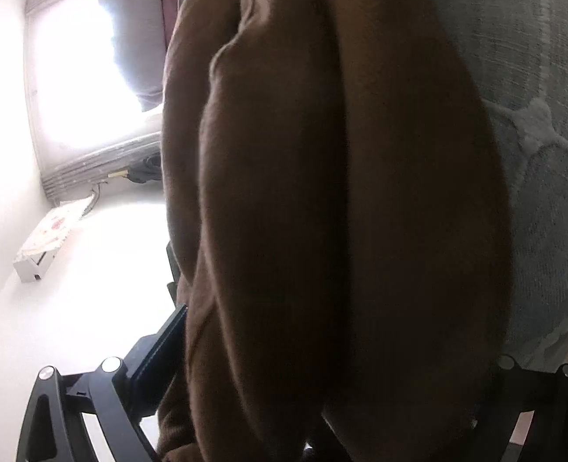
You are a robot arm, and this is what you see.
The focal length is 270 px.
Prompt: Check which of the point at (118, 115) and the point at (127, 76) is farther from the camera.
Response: the point at (118, 115)

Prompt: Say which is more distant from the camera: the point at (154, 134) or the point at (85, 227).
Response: the point at (154, 134)

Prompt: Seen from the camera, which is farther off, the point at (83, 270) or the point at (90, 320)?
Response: the point at (83, 270)

